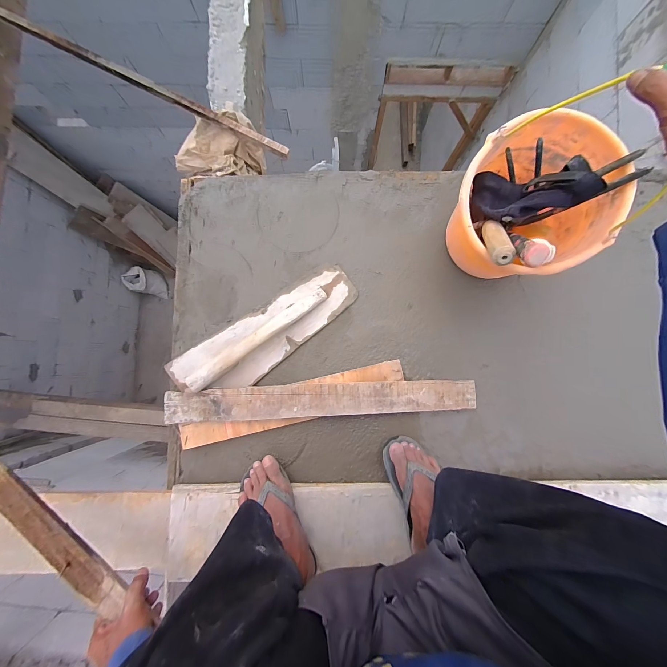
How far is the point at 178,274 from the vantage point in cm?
70.4

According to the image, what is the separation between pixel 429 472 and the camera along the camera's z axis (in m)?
0.588

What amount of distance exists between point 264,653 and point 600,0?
2.306 meters

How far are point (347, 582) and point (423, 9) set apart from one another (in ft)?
7.981

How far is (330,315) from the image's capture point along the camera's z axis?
69.0 centimetres

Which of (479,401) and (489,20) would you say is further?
(489,20)

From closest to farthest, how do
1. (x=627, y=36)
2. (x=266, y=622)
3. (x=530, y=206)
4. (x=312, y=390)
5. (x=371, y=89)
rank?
(x=266, y=622) < (x=530, y=206) < (x=312, y=390) < (x=627, y=36) < (x=371, y=89)

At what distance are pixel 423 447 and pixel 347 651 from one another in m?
0.395

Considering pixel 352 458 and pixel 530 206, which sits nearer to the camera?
pixel 530 206

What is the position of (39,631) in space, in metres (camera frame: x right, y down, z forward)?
(-0.979, 0.991, 0.936)

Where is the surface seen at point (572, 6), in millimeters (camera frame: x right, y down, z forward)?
(1156, -1581, 1359)

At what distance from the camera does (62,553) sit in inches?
18.41

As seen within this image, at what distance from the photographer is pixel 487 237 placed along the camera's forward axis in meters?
0.489

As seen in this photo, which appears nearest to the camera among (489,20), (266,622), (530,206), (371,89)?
(266,622)

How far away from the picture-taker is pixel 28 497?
487 mm

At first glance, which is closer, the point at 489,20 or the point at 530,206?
the point at 530,206

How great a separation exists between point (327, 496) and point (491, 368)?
0.479m

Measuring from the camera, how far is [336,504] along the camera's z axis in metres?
0.606

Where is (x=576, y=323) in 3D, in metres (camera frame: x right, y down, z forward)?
(0.532, -0.022, 0.615)

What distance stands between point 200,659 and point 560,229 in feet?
2.774

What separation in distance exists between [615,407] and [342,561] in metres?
0.630

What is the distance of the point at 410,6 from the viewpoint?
4.936 feet

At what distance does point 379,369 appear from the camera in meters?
0.677
